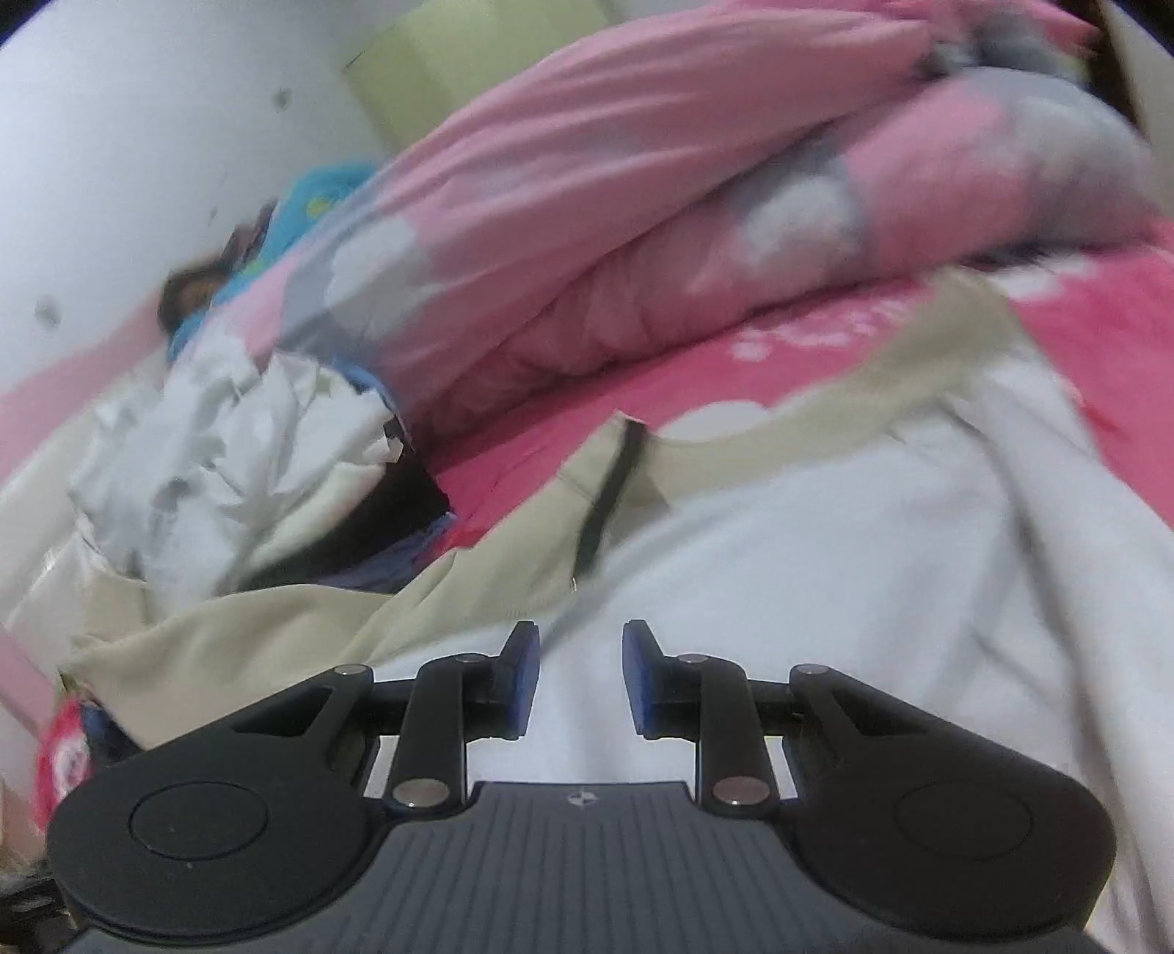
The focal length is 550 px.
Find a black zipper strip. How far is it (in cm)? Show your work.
Position in the image: (608, 500)
Opposite edges: (572, 586), (641, 422)
Apparent span = √((641 − 572)² + (586 − 422)²) = 178 px
True span ≈ 10.7 cm
Distance = focal length × true span / apparent span = 550 × 10.7 / 178 = 33.1 cm
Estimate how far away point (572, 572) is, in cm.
32.7
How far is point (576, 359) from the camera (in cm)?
55.8
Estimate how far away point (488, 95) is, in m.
0.396
